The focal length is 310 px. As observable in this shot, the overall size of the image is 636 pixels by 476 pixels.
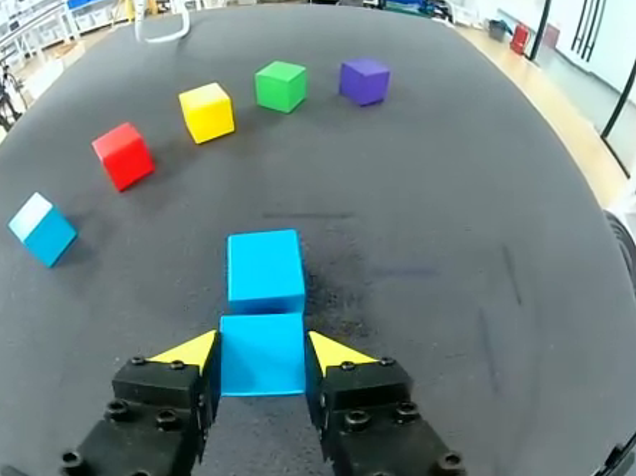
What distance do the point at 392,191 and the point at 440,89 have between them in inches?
6.90

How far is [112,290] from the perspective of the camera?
0.436 feet

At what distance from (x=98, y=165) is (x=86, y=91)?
0.17 meters

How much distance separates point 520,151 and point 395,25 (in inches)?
12.50

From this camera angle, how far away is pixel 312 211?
0.17 metres

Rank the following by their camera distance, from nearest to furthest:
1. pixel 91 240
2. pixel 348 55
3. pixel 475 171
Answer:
pixel 91 240, pixel 475 171, pixel 348 55

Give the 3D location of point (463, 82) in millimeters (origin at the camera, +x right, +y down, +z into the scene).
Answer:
(180, -179, 297)

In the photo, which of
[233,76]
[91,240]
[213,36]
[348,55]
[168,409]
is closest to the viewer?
[168,409]

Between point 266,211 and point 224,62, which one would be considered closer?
point 266,211

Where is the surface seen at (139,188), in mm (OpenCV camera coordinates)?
(-116, -32, 173)

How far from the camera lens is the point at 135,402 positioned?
0.06m

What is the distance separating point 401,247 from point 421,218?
2.7 cm

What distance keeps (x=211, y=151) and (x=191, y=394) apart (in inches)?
6.78

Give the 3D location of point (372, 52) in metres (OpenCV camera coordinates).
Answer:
(0.074, -0.222, 0.314)

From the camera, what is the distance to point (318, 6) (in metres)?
0.43

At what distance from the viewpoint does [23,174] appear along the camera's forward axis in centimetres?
17.3

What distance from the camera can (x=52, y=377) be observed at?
99 millimetres

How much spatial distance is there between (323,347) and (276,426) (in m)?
0.05

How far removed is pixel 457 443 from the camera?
0.354ft

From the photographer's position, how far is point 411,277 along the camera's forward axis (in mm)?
155

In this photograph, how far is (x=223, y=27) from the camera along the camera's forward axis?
0.35m

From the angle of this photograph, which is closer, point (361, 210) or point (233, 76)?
point (361, 210)

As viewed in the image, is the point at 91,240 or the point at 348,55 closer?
the point at 91,240
